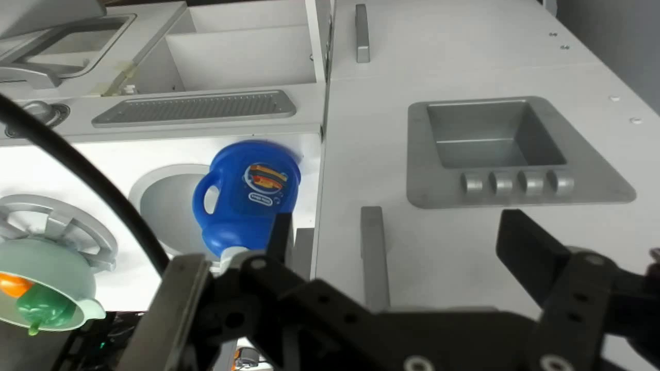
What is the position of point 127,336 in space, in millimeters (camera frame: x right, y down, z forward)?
(-1216, 905, 2270)

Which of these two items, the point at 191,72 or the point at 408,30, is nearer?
the point at 408,30

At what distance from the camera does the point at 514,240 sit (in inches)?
5.80

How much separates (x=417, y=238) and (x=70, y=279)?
0.342 meters

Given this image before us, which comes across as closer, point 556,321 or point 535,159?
point 556,321

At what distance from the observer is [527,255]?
0.454 ft

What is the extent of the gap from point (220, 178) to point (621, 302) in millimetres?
256

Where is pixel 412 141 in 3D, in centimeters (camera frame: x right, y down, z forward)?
(6.4, -3.4, 29.3)

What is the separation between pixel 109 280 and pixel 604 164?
526mm

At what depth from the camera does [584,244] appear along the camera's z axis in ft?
0.715

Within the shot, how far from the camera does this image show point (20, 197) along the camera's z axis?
368 millimetres

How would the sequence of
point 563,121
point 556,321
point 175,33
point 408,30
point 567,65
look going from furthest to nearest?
point 175,33
point 408,30
point 567,65
point 563,121
point 556,321

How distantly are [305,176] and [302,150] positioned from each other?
29 millimetres

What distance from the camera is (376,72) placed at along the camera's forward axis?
14.69 inches

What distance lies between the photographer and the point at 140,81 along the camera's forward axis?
18.30 inches

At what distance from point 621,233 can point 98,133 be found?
396mm

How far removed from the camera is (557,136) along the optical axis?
285 millimetres

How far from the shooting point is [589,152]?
0.884 ft

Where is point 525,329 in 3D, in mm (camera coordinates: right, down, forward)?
(45, 33, 87)

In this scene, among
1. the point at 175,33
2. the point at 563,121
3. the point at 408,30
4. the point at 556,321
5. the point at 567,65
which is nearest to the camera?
the point at 556,321

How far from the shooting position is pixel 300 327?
0.299 ft

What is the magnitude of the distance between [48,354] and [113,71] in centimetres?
222.3

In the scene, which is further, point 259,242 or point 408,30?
point 408,30
